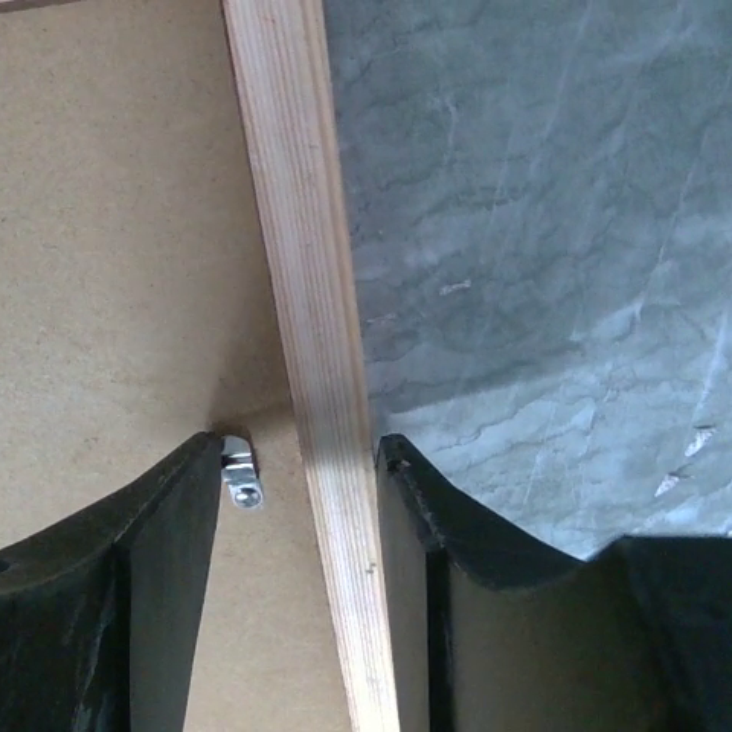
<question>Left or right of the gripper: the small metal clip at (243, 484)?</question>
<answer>left</answer>
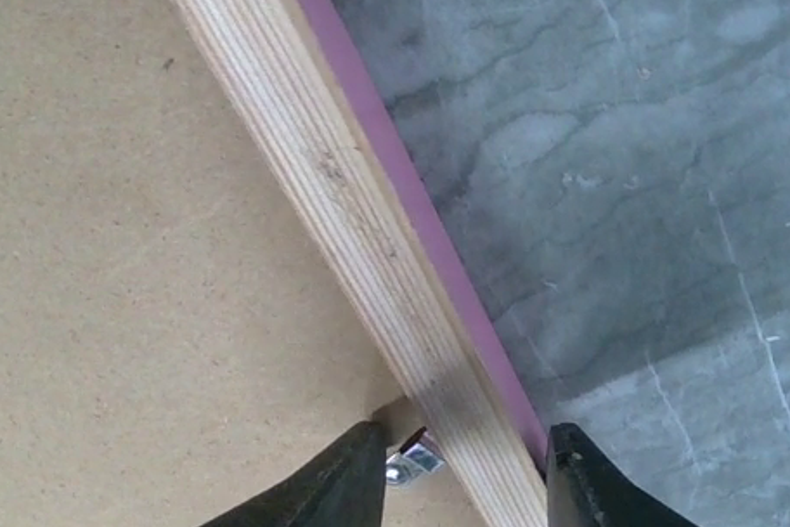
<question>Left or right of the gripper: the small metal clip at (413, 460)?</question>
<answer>left</answer>
